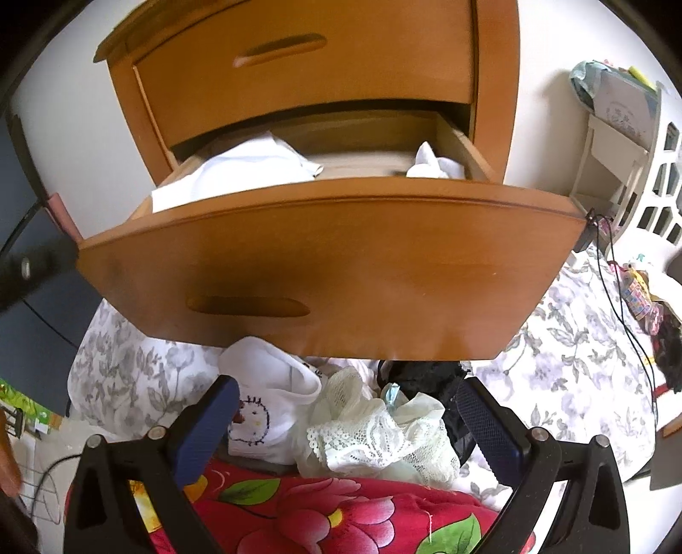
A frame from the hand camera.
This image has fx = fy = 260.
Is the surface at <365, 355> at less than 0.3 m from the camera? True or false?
true

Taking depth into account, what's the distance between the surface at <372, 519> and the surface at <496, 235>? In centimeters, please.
14.9 cm

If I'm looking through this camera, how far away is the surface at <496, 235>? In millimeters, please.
96 mm

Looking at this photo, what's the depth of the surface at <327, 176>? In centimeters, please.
30.4 cm

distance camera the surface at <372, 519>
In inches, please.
3.9 in

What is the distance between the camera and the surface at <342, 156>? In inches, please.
13.3 in

